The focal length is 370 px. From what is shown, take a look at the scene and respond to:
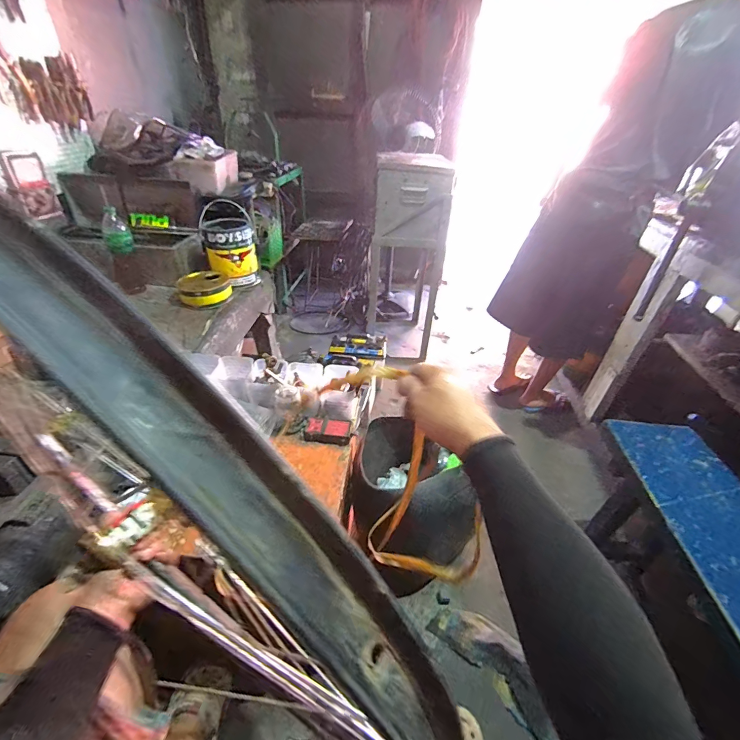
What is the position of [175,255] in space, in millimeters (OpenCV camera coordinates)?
(-670, -393, 1286)

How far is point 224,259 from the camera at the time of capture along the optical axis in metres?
1.278

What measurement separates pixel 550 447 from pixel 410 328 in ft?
3.436

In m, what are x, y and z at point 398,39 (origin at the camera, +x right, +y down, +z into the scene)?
(0.153, -1.761, 1.996)

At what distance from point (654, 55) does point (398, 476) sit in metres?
1.333

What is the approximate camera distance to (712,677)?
686mm

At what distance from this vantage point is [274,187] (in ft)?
6.342

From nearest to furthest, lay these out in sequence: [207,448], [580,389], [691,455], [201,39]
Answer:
[207,448] → [691,455] → [580,389] → [201,39]

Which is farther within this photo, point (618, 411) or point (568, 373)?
point (568, 373)

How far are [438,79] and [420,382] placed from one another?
227.2cm

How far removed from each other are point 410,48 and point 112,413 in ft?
8.505

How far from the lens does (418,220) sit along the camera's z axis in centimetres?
157.9

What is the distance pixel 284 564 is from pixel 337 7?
2.721 m

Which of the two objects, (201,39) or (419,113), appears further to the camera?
(201,39)

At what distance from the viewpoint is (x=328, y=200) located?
239.9 centimetres

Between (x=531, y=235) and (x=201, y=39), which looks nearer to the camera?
(x=531, y=235)

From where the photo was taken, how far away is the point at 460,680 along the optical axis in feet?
3.019

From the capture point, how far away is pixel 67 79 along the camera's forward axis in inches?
50.11

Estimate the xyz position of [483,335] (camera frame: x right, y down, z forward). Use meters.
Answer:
(0.670, -0.202, 2.213)

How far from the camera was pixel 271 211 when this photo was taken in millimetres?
1956

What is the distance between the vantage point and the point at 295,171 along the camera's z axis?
224.3cm

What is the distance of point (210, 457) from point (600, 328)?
5.411ft

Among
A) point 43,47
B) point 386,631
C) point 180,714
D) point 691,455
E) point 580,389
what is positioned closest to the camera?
point 386,631
